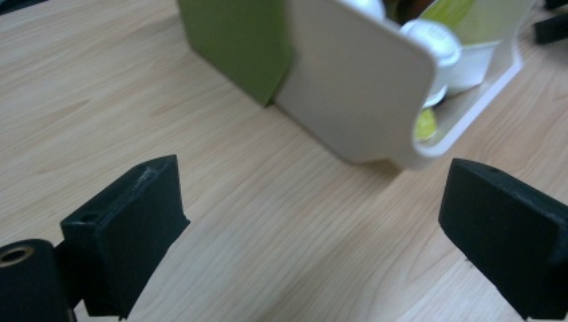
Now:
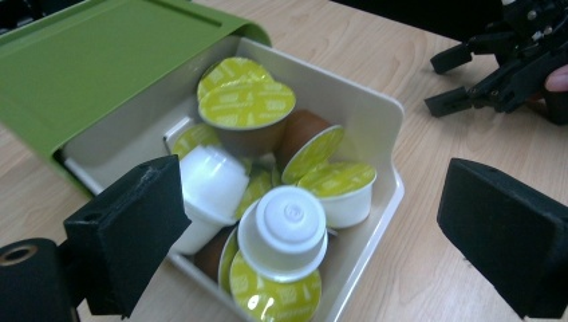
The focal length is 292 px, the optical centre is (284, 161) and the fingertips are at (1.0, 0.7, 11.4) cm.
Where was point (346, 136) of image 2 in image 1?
[472, 10]
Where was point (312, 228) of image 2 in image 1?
[451, 50]
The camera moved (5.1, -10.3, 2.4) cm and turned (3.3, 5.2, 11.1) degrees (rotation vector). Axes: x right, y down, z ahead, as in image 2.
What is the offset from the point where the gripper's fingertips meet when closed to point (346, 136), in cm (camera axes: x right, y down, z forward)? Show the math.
Match in image 1: (472, 10)
Lens distortion: small
Without the rotation = (472, 10) rotated by (-3.3, -5.2, -11.1) degrees = (404, 9)
Parallax in y = 9 - 136 = -127 px
Pixels from centre = 9 - 161 = -152 px
Depth = (focal length * move down - pixels from centre * move ahead) / parallax = (292 * (-10.3) - (-152) * 2.4) / (-127) = (-3007.6 - (-364.8)) / (-127) = -2642.8 / (-127) = 20.8 cm
Right of the camera = (x - centre x) * depth / focal length = (346 - 284) * 20.8 / 292 = 4.4 cm
Down from the camera = (y - centre y) * depth / focal length = (136 - 161) * 20.8 / 292 = -1.8 cm
Offset = (right, down, depth) - fingertips = (4.4, -1.8, 20.8) - (1.0, 0.7, 11.4) = (3.4, -2.5, 9.4) cm
Would the fingertips close on that exact spot? no
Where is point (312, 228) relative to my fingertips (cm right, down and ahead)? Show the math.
Match in image 1: (451, 50)
Lens distortion: small
Without the rotation = (451, 50) rotated by (-3.3, -5.2, -11.1) degrees = (394, 47)
Parallax in y = 47 - 228 = -181 px
Pixels from centre = 47 - 161 = -114 px
Depth = (focal length * move down - pixels from centre * move ahead) / parallax = (292 * (-10.3) - (-114) * 2.4) / (-181) = (-3007.6 - (-273.6)) / (-181) = -2734 / (-181) = 15.1 cm
Right of the camera = (x - centre x) * depth / focal length = (312 - 284) * 15.1 / 292 = 1.4 cm
Down from the camera = (y - centre y) * depth / focal length = (228 - 161) * 15.1 / 292 = 3.5 cm
Offset = (right, down, depth) - fingertips = (1.4, 3.5, 15.1) - (1.0, 0.7, 11.4) = (0.4, 2.8, 3.7) cm
Would the fingertips close on that exact spot? no
